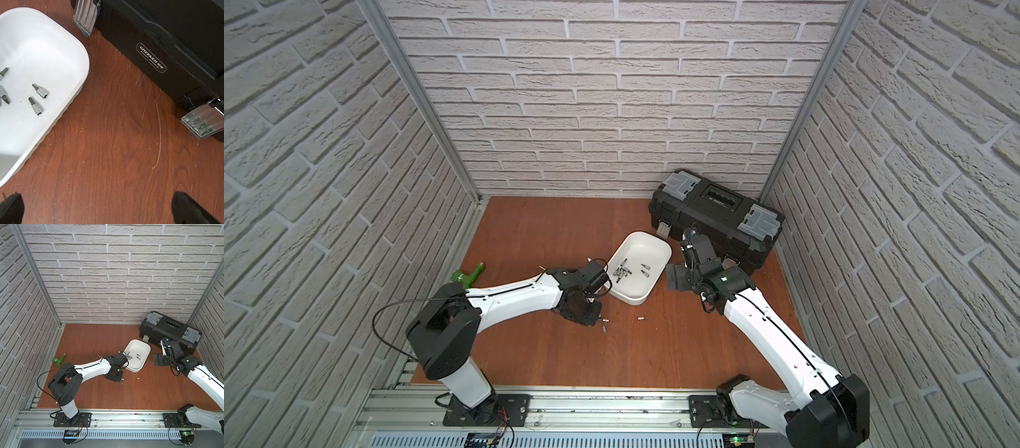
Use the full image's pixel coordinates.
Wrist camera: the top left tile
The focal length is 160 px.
distance from camera to the storage box @ x=17, y=132?
A. 10.0 inches B. 5.7 inches C. 3.3 inches
Answer:
A
How far is the spot at pixel x=20, y=215 from where the picture was taken?
A. 5.0 inches B. 7.3 inches C. 10.7 inches D. 3.4 inches
Answer:
D
Need depth of the spot at pixel x=22, y=44 from the camera.
A. 11.3 inches B. 5.3 inches
Answer:
A
Estimate the camera's range to the spot at pixel x=130, y=154.
A. 10.9 inches B. 22.6 inches
Answer:
A
is the spot at pixel x=112, y=17 further away than 20 inches from cam
A. Yes B. No
Answer:
B
What depth would a depth sensor at the camera report for the spot at pixel x=16, y=43?
A. 23.1 inches B. 11.0 inches C. 48.5 inches
Answer:
B
Tell me the distance between the camera and the spot at pixel x=194, y=53.
A. 7.8 inches B. 3.9 inches C. 16.0 inches D. 32.5 inches
Answer:
A
How far does the spot at pixel x=88, y=31 lie from the point of view of this shot?
A. 7.4 inches B. 11.1 inches
Answer:
B
